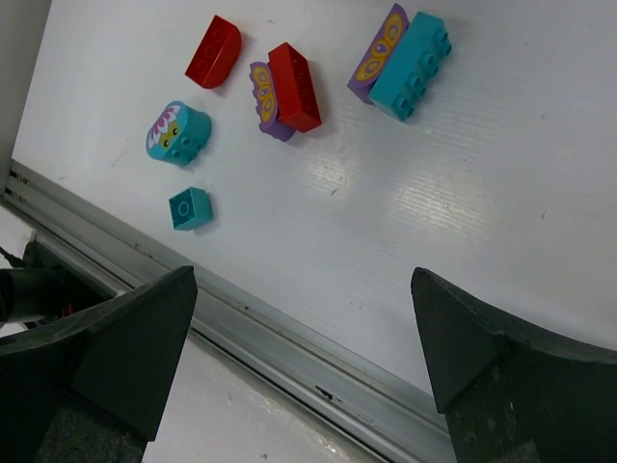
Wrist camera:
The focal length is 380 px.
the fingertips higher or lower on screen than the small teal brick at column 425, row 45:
lower
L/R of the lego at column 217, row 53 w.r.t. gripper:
left
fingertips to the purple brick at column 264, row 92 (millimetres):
205
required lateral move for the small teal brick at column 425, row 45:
right
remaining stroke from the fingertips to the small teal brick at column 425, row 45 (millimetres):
167
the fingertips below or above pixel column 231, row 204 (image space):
below
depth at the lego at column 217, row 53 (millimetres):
346
